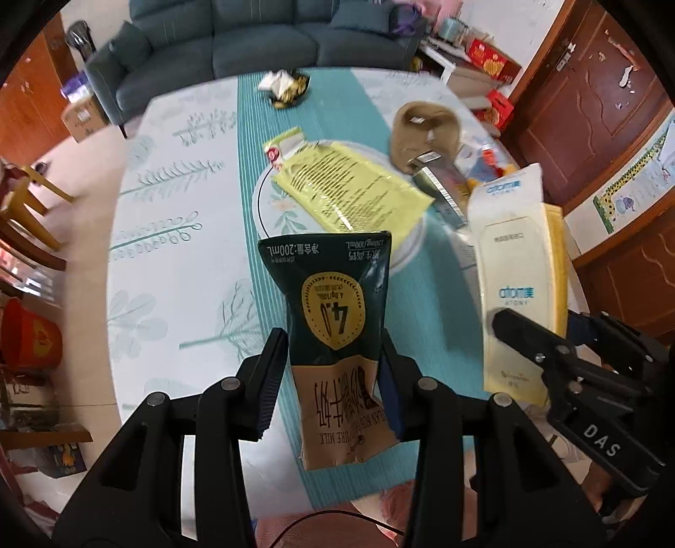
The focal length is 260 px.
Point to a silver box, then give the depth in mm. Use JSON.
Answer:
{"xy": [443, 185], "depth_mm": 335}

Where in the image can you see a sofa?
(252, 38)

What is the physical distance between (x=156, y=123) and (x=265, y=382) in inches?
21.63

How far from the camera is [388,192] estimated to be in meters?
0.327

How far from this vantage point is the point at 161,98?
409 millimetres

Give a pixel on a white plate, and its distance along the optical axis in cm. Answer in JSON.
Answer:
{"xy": [258, 197], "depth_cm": 33.1}

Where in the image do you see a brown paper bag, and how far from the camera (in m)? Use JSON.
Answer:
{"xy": [422, 126], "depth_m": 0.351}

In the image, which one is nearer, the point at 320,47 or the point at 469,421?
the point at 469,421

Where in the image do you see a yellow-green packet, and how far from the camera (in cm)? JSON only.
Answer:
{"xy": [349, 189], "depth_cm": 32.1}

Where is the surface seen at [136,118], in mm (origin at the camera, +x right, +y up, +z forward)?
(-1404, 1067, 1224)

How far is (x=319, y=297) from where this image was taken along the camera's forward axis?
0.336 feet

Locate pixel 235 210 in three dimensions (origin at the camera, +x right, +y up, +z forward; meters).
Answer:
(-0.128, 0.075, 0.321)

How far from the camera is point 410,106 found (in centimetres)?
31.6

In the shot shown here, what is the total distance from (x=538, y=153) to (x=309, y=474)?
272.3 centimetres

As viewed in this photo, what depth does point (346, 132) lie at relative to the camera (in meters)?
0.403

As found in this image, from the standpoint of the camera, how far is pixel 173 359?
239mm

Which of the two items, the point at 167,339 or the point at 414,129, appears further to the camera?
the point at 414,129

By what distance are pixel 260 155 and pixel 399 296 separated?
287 mm

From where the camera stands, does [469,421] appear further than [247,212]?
No

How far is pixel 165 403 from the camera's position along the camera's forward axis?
0.214ft

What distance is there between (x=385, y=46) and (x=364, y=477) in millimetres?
2218

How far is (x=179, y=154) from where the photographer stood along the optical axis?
34.9 centimetres
